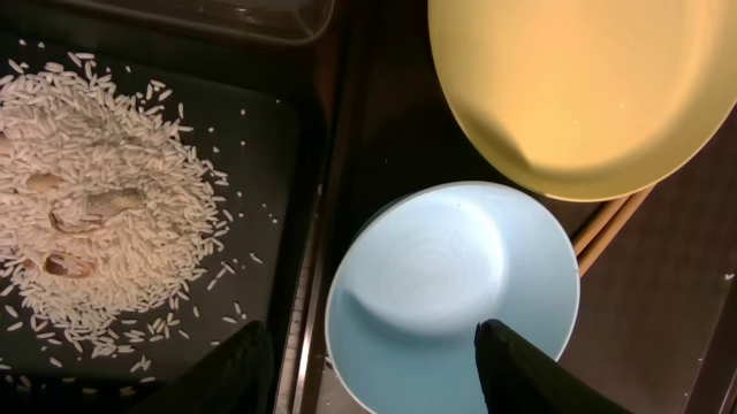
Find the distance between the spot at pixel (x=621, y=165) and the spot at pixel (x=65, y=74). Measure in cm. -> 28.2 centimetres
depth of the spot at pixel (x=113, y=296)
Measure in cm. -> 17.8 centimetres
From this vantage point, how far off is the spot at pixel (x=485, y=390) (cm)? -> 8.7 centimetres
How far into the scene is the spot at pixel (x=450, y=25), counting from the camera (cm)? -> 18.1 centimetres
